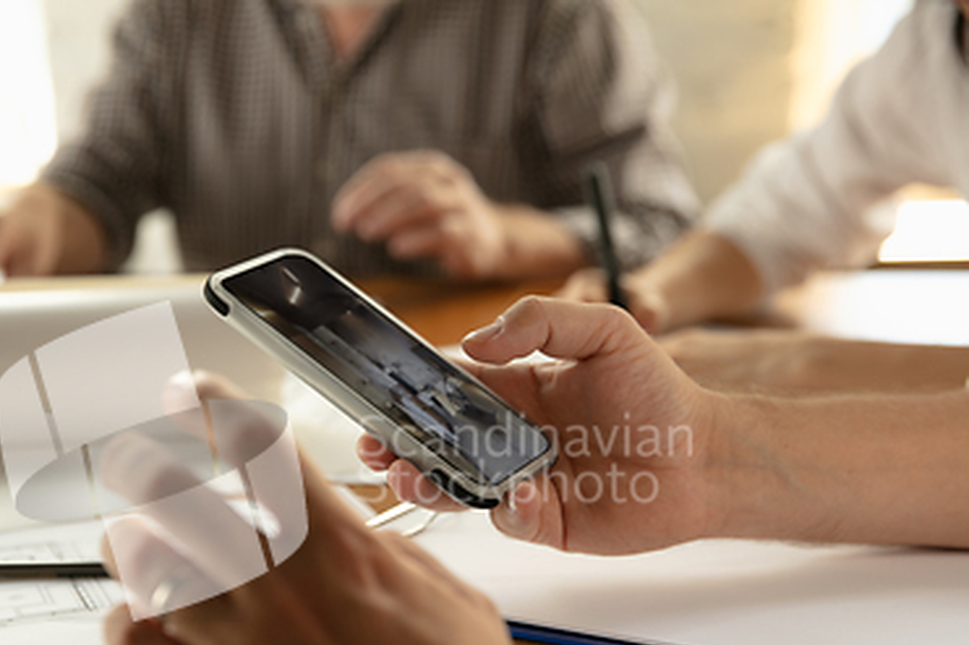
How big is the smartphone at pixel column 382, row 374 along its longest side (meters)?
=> 0.138 meters.
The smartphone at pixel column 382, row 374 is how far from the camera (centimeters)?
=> 51.4 centimeters.
